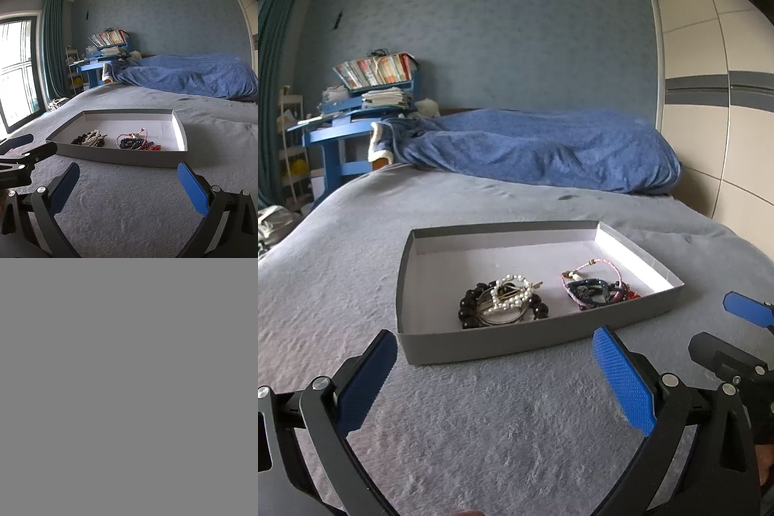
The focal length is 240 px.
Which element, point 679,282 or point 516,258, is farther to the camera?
point 516,258

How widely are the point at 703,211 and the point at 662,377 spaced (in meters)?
1.732

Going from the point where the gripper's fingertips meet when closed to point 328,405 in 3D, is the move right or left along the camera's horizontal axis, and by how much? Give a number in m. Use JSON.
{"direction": "left", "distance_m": 0.046}

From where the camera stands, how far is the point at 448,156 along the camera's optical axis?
2.960ft

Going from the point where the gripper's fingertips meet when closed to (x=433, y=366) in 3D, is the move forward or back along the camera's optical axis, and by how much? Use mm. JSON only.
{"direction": "forward", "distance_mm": 34}

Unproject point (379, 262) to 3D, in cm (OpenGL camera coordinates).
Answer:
(-17.7, -0.5, -28.3)

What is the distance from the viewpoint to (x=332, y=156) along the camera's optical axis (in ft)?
4.386

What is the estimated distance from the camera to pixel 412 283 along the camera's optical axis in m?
0.239

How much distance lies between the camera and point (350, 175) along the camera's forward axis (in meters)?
1.511

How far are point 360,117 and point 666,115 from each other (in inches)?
87.83

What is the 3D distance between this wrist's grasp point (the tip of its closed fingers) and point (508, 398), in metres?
0.061

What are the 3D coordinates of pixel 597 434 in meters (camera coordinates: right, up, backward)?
(0.056, -0.113, -0.122)

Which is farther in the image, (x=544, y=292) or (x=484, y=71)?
(x=484, y=71)

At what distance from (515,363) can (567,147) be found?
1005 mm

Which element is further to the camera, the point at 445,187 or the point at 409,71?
the point at 409,71

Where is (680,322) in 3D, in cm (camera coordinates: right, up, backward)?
(19.0, -7.2, -22.7)

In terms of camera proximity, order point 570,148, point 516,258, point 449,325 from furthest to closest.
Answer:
point 570,148 > point 516,258 > point 449,325

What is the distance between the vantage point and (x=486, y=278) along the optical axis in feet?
0.908

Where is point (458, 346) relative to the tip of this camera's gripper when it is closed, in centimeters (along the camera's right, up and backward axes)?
(-2.8, -2.5, -3.0)

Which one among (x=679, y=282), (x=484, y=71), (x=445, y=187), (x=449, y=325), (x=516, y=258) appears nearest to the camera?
(x=449, y=325)

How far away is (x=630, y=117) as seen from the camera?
103.2cm

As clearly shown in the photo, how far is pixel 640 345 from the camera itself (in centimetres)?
19.8

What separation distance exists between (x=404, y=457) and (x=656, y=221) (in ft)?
2.307

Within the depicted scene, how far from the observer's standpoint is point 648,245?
0.423 m

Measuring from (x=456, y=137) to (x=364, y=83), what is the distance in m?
1.032

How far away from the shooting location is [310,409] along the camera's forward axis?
4.2cm

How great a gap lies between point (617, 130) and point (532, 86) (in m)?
0.863
